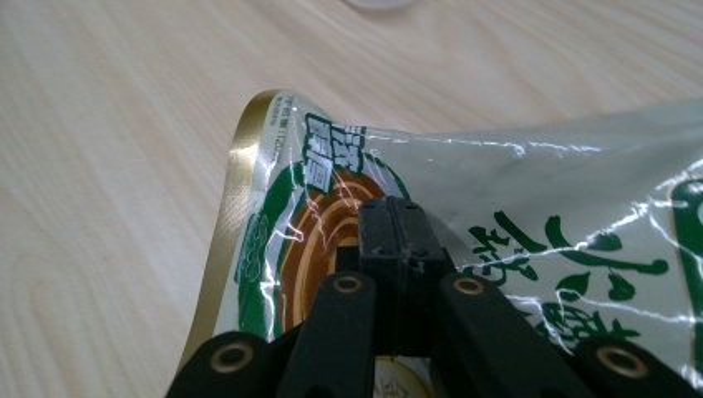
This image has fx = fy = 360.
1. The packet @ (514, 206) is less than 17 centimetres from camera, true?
Yes.
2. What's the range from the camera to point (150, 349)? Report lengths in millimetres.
Roughly 113 millimetres from the viewpoint.
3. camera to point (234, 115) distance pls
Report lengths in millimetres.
140 millimetres from the camera.
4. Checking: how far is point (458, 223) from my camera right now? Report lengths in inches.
I'd estimate 4 inches.
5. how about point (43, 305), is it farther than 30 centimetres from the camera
No.
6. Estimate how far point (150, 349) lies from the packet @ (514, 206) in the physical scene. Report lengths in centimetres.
My estimate is 12 centimetres.
